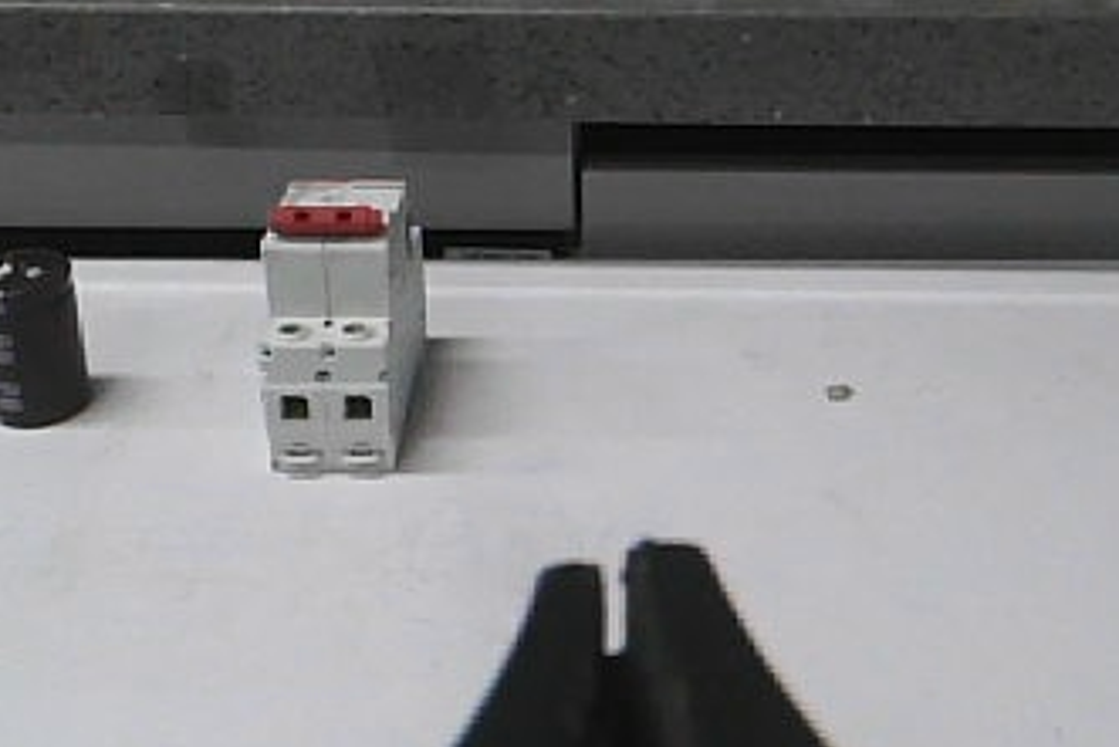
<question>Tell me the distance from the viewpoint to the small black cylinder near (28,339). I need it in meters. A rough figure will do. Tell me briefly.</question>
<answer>In camera coordinates, the small black cylinder near (28,339) has a depth of 0.48 meters.</answer>
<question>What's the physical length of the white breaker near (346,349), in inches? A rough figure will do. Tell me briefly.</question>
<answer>Tip to tip, the white breaker near (346,349) measures about 3 inches.</answer>
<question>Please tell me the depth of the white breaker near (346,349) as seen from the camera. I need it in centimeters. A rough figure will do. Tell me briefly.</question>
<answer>Measured from the camera, the white breaker near (346,349) is 45 centimeters away.</answer>
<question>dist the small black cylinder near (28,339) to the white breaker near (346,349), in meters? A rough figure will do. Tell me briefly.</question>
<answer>The small black cylinder near (28,339) and the white breaker near (346,349) are 0.10 meters apart.</answer>
